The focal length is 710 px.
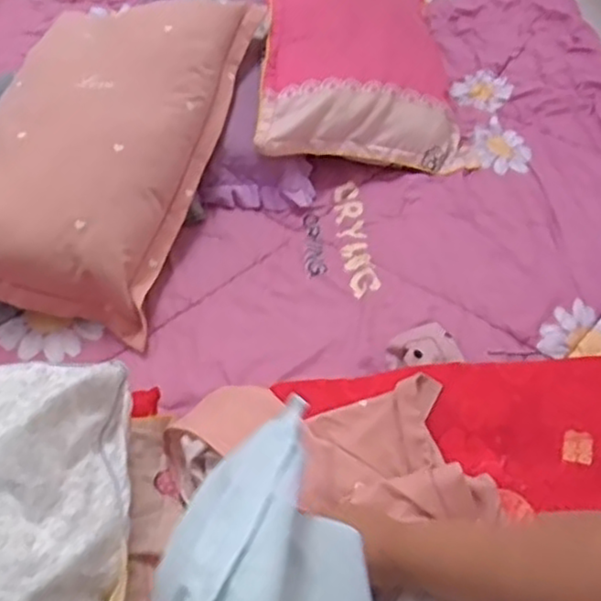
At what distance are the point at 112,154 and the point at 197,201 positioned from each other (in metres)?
0.202

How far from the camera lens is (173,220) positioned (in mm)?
1098

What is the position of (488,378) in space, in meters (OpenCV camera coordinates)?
(0.238, 0.097, 0.904)

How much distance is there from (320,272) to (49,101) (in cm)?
49.4

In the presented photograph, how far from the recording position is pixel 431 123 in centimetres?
118.7

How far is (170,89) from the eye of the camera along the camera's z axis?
107.1 cm

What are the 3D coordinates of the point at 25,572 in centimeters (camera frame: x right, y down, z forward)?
(-24.0, 23.5, 64.2)

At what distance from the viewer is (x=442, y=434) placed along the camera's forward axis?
0.852 metres

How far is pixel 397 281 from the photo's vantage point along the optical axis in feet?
3.547

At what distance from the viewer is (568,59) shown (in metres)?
1.321

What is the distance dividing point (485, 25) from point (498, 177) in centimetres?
44.4

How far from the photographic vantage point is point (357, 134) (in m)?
1.169

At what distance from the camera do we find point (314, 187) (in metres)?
1.212

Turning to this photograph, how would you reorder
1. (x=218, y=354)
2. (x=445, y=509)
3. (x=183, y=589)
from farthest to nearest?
(x=218, y=354)
(x=445, y=509)
(x=183, y=589)

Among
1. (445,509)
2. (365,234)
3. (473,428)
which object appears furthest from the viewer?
(365,234)

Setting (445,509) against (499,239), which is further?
(499,239)

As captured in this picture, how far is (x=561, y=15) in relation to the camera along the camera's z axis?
4.603 feet

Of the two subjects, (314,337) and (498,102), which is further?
(498,102)

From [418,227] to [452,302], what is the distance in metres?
0.144

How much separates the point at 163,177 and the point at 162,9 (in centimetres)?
32.2

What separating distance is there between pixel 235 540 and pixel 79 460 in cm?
36.4

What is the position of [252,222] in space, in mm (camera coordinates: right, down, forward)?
(-80, -131, 1182)

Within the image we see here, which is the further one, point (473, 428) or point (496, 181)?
point (496, 181)
